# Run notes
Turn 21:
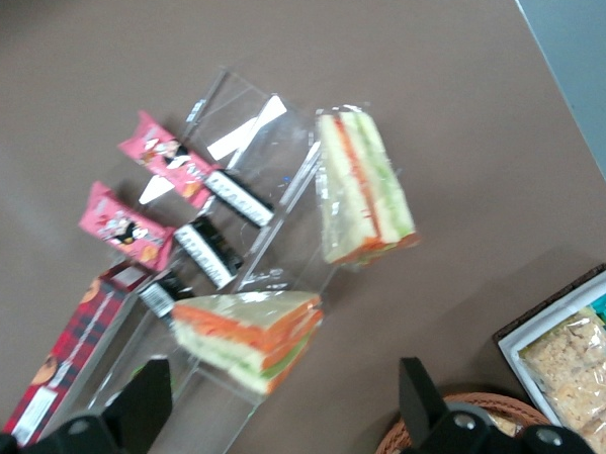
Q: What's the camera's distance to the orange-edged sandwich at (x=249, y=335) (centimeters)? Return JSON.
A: {"value_cm": 31.4}
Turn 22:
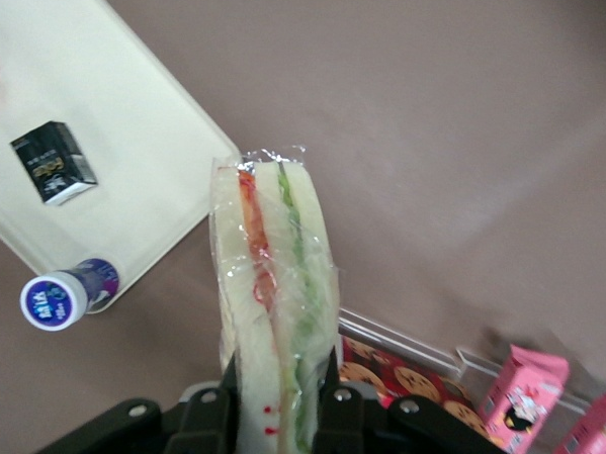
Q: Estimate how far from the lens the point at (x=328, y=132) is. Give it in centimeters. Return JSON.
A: {"value_cm": 41.5}
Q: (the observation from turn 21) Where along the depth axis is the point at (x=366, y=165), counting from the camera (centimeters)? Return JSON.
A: {"value_cm": 34.0}
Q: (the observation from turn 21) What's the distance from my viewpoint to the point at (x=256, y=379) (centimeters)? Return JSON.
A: {"value_cm": 30.3}
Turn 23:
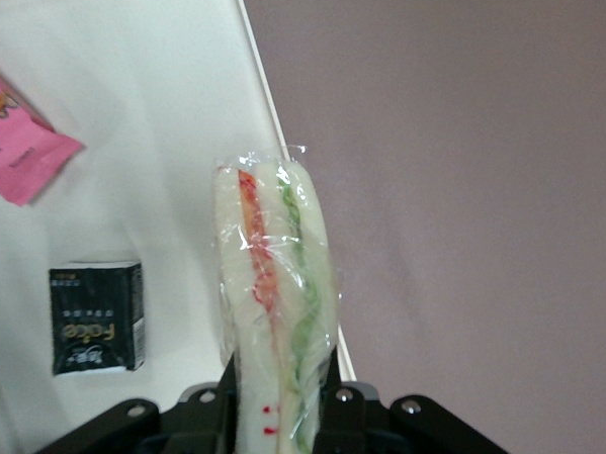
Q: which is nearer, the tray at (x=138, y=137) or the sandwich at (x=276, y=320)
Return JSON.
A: {"value": "sandwich"}
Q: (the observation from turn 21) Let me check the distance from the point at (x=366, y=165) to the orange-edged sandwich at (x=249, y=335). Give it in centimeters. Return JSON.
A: {"value_cm": 17.4}
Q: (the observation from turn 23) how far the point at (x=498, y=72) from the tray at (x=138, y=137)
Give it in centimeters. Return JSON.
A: {"value_cm": 26.7}
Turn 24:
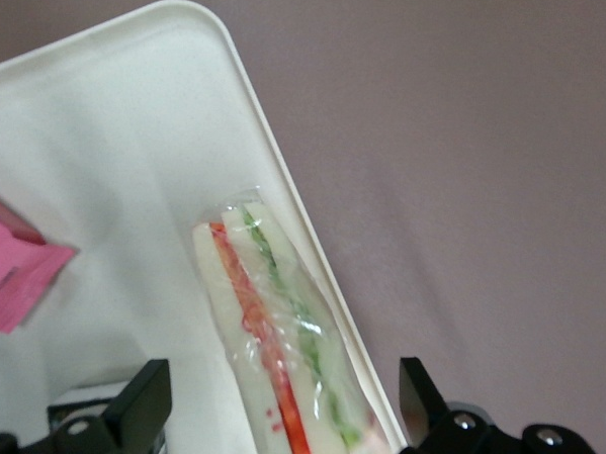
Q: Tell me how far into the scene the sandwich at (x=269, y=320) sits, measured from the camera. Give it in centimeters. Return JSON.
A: {"value_cm": 18.8}
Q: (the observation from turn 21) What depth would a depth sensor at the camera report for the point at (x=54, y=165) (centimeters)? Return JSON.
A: {"value_cm": 53.2}
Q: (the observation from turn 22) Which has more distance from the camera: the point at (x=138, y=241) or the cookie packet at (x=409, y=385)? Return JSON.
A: {"value": "point at (x=138, y=241)"}
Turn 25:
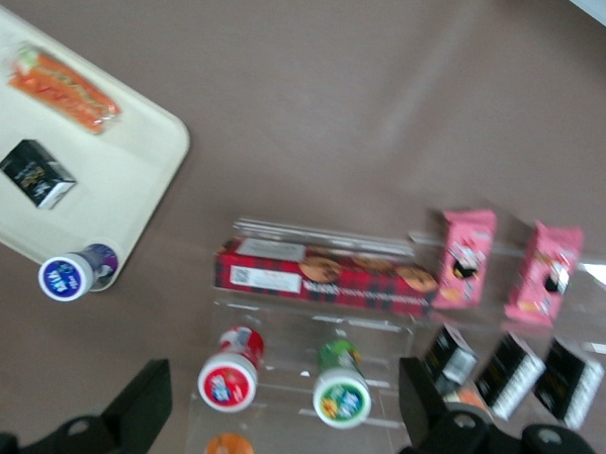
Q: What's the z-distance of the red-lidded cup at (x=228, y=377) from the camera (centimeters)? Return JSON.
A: {"value_cm": 37.2}
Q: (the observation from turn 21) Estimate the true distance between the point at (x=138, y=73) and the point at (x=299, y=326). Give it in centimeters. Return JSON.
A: {"value_cm": 40.4}
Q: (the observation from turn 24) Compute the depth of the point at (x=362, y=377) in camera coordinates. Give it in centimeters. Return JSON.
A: {"value_cm": 24.4}
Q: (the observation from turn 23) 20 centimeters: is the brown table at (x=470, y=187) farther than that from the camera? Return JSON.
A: {"value": true}
